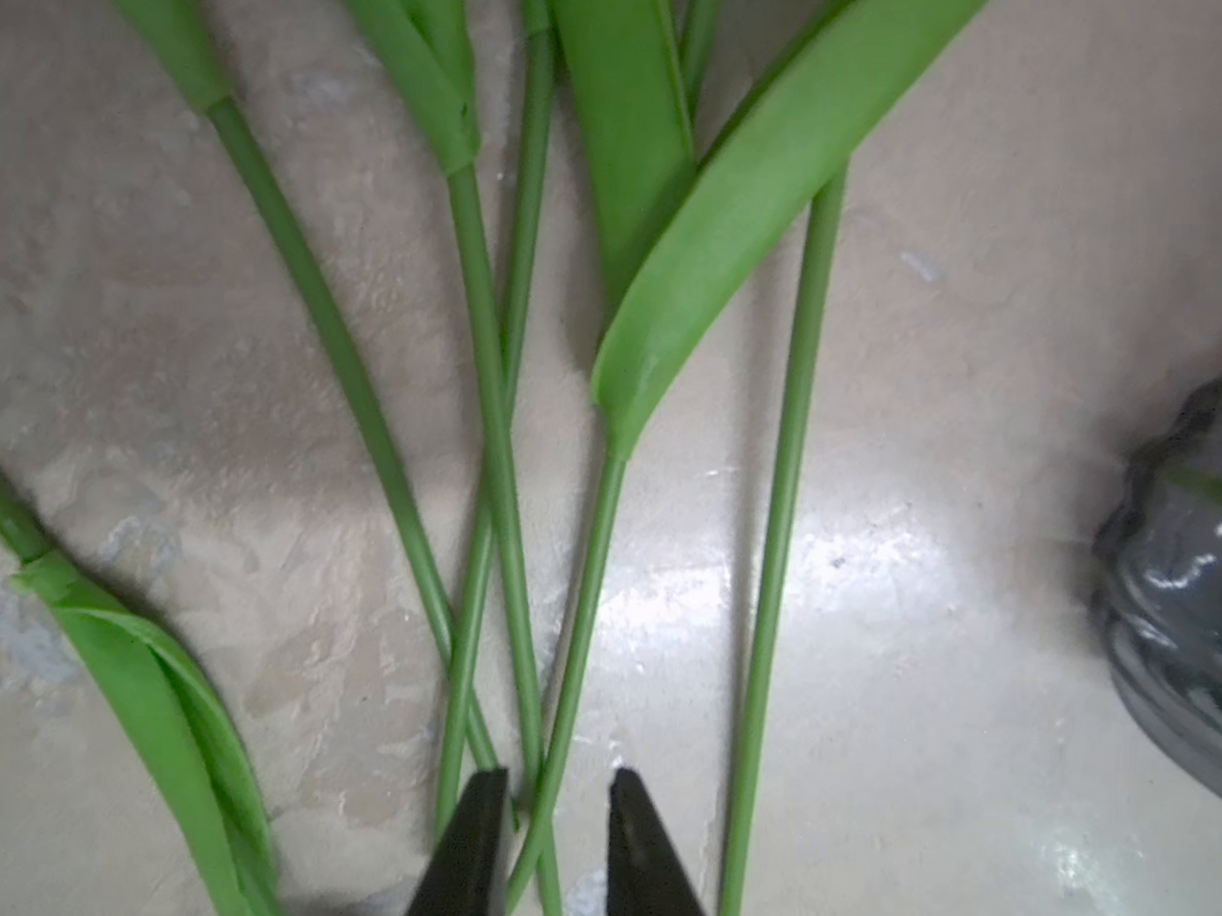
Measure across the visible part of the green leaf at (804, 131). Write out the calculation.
True size ≈ 1.7 cm
Edge pixels: (754, 90), (843, 163)
Size in the image = √((843 - 754)² + (163 - 90)²) = 115 px
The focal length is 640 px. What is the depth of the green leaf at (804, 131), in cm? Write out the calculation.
Distance = focal length × true size / size in the image = 640 × 1.7 / 115 = 9.5 cm
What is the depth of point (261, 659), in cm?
14.4
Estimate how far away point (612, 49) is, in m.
0.097
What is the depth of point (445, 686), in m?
0.148
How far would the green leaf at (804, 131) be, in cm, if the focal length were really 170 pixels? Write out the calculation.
Distance = focal length × true size / size in the image = 170 × 1.7 / 115 = 2.5 cm
